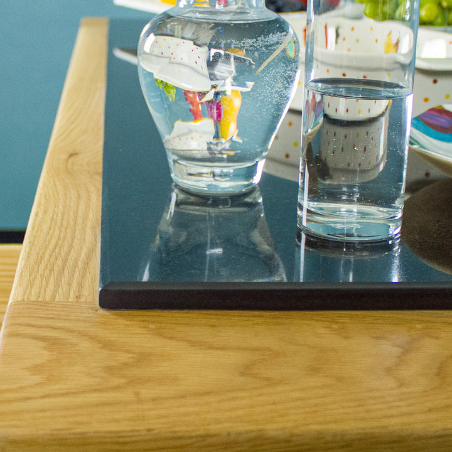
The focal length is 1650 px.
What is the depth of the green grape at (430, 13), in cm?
163.2
